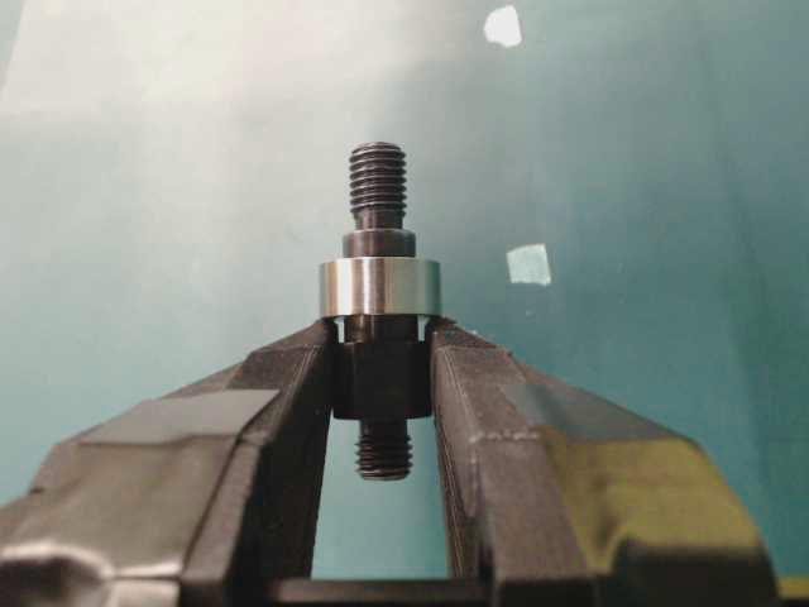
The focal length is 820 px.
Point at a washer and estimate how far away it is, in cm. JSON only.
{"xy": [381, 286], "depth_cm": 15.7}
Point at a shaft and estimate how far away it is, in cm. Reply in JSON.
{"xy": [381, 215], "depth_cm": 16.2}
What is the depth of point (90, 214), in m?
0.267
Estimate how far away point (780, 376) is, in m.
0.214
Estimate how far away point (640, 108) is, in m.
0.250
